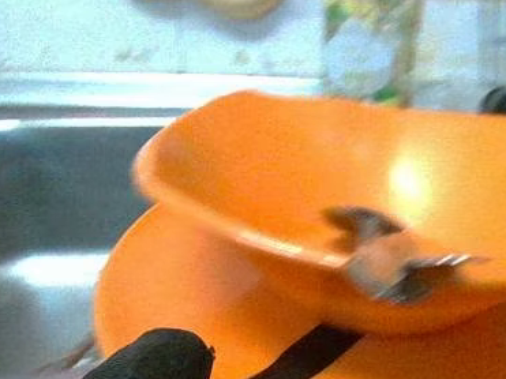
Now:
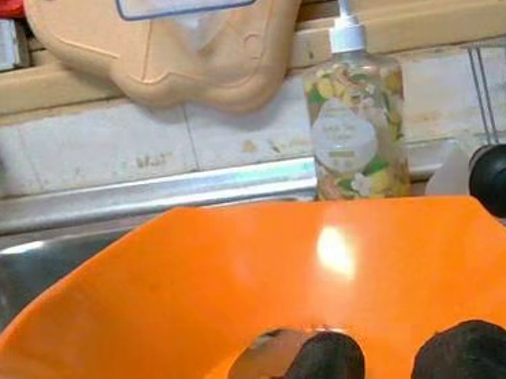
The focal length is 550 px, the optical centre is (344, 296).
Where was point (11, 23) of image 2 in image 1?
out of view
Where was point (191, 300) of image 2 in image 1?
[262, 181]
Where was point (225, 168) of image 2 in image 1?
[213, 76]
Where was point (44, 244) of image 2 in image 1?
[17, 127]
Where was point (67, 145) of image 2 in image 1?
[37, 20]
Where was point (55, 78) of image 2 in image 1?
out of view
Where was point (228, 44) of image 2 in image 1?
out of view
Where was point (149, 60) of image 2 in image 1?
out of view
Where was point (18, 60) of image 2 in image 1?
out of view
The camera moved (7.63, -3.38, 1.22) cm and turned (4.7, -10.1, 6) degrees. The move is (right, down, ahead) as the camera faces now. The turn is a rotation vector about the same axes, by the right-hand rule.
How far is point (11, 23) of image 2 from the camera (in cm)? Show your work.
In image 1: out of view, so can't triangulate
Depth ≈ 58.9 cm
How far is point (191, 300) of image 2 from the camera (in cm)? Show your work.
In image 1: (262, 181)
Lens distortion: small
With the camera's turn undone = (262, 181) rotated by (-4.7, 10.1, -6) degrees = (351, 232)
Disparity in x = 351 − 191 = 160 px
Pixels from centre = 351 − 344 = 7 px
Depth = (focal length × move right − pixels from centre × move ahead) / disparity = (550 × 7.63 − 7 × 1.22) / 160 = (4196.5 − 8.54) / 160 = 4187.96 / 160 = 26.2 cm
